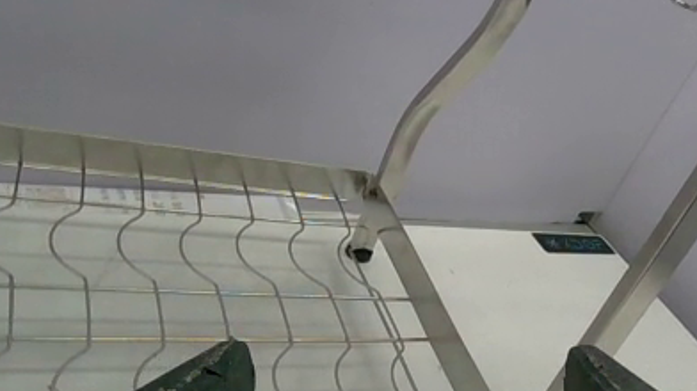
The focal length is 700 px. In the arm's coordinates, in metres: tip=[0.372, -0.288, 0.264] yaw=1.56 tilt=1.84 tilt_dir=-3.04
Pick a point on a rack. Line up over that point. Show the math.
Rack: pixel (54, 269)
Spot straight below the gripper: below the picture
Offset right in the picture ≈ -0.170 m
Offset up in the picture ≈ 0.273 m
Picture right, in the arm's axes = (cos(yaw), sin(yaw)) = (cos(1.56), sin(1.56)) = (0.011, 1.000)
Picture up, in the arm's axes = (-sin(yaw), cos(yaw)) = (-1.000, 0.011)
Move = offset right × picture right + offset up × picture up = -0.170 × (0.011, 1.000) + 0.273 × (-1.000, 0.011) = (-0.275, -0.167) m
Goal = tip + move = (0.372, -0.288) + (-0.275, -0.167) = (0.097, -0.455) m
Length of the move = √((-0.275)² + (-0.167)²) = 0.322 m
Lined up before the move (within 0.02 m)? 0.322 ≥ 0.02, so no
